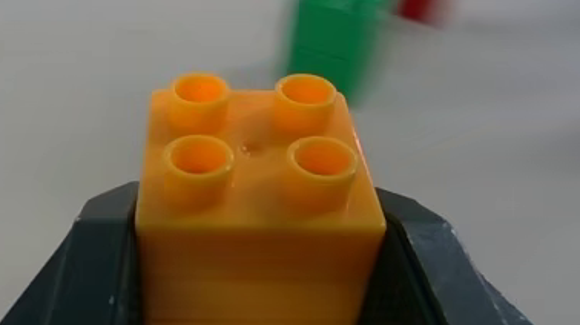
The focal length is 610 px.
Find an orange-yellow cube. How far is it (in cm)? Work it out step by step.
Pixel: (260, 223)
Edge pixels: (137, 229), (382, 233)
Apparent size = √((382 - 137)² + (233 - 229)²) = 245 px
Actual size ≈ 3.1 cm
Depth = focal length · actual size / apparent size = 610 · 3.1 / 245 = 7.7 cm
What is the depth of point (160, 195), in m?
0.080
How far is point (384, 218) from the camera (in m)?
0.080
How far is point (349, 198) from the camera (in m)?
0.080
